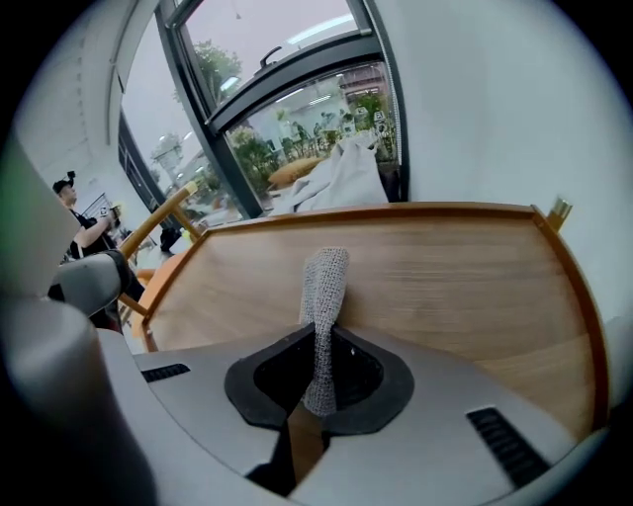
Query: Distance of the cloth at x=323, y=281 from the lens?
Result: Around 0.106 m.
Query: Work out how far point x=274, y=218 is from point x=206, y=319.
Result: Around 0.176 m.
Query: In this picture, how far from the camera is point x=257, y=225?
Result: Around 0.252 m.
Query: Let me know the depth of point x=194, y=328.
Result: Around 0.147 m.
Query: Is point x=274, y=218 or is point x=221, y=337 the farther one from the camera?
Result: Point x=274, y=218.
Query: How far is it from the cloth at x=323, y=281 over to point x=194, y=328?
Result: Around 0.191 m.
